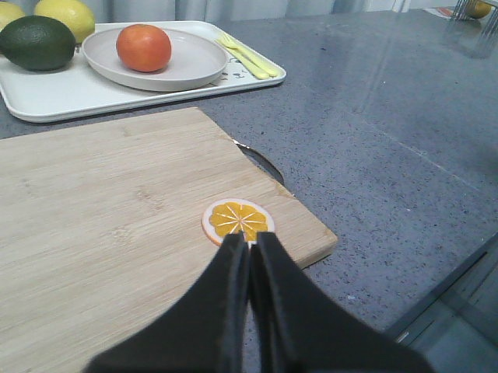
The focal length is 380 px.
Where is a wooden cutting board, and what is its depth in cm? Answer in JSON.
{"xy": [104, 244], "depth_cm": 27.6}
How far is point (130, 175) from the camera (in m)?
0.340
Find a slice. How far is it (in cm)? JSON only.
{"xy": [230, 215], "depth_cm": 31.0}
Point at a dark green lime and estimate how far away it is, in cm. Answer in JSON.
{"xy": [36, 43], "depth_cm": 45.7}
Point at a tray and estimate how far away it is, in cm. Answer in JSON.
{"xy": [75, 91], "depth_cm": 46.5}
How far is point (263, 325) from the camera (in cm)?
9.5
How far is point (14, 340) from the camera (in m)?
0.213
